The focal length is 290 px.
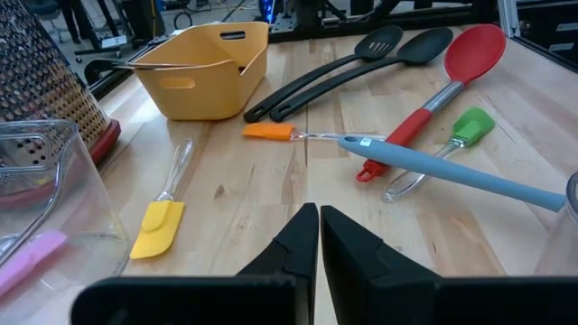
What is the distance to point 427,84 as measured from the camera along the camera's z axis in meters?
0.416

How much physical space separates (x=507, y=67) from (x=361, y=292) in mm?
512

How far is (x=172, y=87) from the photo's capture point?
0.362 m

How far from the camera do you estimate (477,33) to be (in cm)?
40.0

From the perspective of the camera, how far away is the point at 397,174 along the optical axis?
0.877 feet

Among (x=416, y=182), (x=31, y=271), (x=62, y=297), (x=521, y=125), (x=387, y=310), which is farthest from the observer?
(x=521, y=125)

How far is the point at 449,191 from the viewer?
0.792ft

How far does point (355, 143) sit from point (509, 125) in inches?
7.66

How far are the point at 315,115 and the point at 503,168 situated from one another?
21.0 cm

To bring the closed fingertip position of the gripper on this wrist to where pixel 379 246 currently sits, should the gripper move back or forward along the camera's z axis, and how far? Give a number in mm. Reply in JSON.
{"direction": "back", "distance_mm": 38}

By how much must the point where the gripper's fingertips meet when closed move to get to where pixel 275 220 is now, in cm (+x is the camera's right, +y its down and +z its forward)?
(-2.3, 2.5, 12.6)

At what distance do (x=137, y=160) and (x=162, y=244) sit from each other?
15.6cm

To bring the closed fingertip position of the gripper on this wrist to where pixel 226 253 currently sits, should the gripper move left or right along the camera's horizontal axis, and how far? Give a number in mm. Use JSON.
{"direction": "left", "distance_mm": 59}

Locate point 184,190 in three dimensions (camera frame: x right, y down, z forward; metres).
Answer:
(-0.106, 0.024, 0.288)

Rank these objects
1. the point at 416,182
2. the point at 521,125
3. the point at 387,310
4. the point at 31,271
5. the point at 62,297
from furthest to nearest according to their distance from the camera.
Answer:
the point at 521,125
the point at 416,182
the point at 62,297
the point at 31,271
the point at 387,310

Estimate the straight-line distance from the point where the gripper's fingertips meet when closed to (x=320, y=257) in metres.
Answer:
0.106

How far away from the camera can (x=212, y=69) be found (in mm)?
338

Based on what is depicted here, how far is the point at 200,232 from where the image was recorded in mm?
235

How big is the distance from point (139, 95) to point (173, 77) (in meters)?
0.186

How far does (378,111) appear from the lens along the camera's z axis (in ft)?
1.218

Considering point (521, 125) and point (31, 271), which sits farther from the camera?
point (521, 125)

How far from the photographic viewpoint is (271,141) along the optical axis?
0.341 metres

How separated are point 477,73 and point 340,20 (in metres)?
0.383

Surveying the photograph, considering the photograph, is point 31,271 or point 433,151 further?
point 433,151

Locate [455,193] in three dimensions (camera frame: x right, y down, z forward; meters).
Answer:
(0.135, 0.023, 0.240)

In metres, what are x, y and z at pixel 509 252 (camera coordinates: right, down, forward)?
(0.146, 0.058, 0.194)

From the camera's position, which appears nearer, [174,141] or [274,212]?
[274,212]
